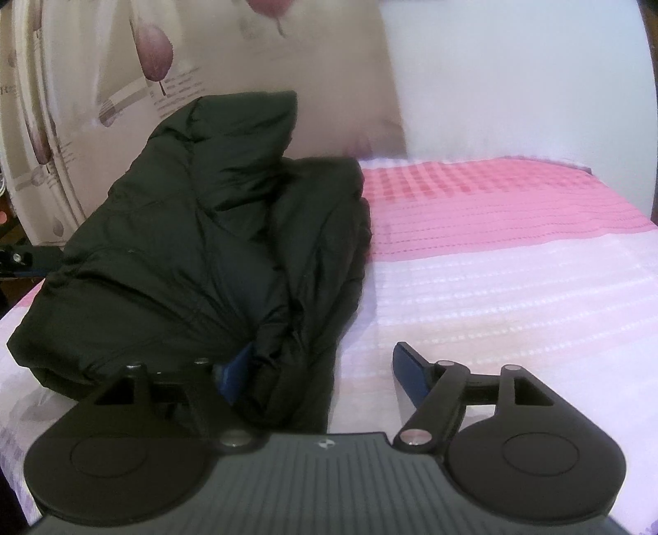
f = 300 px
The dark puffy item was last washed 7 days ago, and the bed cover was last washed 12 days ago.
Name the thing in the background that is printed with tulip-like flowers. A curtain or hanging cloth
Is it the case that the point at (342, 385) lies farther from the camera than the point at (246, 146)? no
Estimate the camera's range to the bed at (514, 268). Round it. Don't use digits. twenty centimetres
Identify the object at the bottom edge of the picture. A gripper with two dark jaws
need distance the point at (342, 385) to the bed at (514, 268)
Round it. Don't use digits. sixteen centimetres
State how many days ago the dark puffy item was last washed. The dark puffy item was last washed 7 days ago.
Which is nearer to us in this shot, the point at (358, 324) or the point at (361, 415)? the point at (361, 415)
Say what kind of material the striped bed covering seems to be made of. Woven fabric
